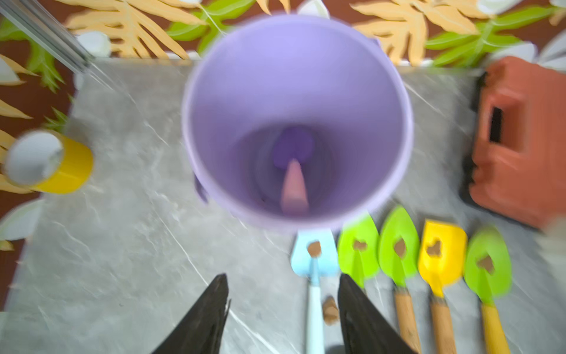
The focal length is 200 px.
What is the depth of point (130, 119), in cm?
37.0
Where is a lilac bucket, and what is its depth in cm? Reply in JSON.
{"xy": [367, 123], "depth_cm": 22.3}
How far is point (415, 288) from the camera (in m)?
0.305
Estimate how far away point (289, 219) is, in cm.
15.7
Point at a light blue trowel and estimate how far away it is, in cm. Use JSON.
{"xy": [314, 260], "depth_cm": 31.0}
